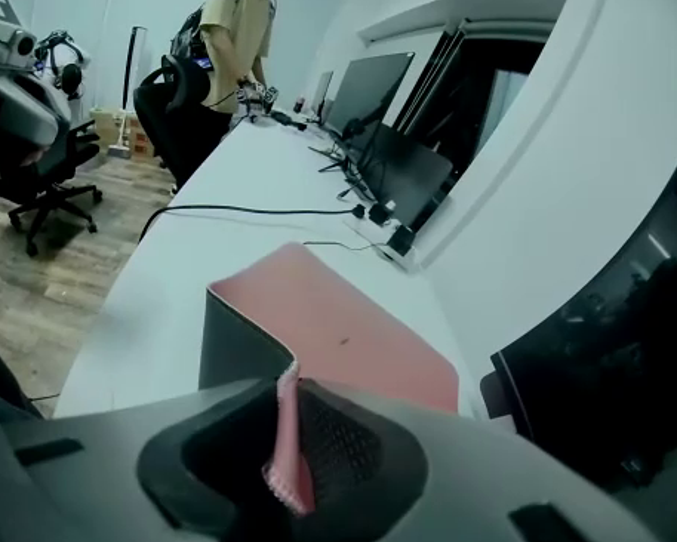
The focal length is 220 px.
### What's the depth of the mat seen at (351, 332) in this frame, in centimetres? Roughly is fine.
Somewhere near 33 cm.

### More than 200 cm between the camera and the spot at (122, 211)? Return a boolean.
False

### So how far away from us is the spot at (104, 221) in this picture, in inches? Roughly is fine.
37 in from the camera.

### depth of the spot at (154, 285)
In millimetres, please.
218 mm from the camera.

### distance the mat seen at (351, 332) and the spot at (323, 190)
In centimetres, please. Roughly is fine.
Looks like 50 cm.

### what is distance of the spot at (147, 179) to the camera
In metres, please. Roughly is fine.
Roughly 1.40 m.

